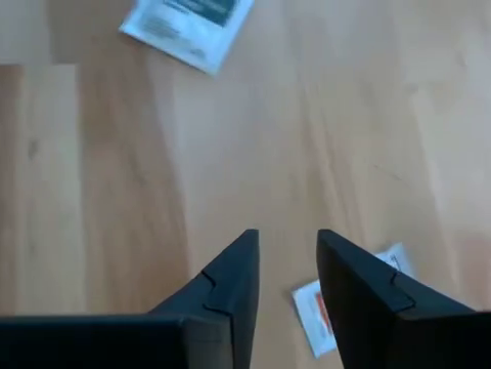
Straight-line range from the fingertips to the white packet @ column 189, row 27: 130 mm.
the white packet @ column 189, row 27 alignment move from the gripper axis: Left 48 mm and up 73 mm.
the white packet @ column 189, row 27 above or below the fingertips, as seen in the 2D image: Above.
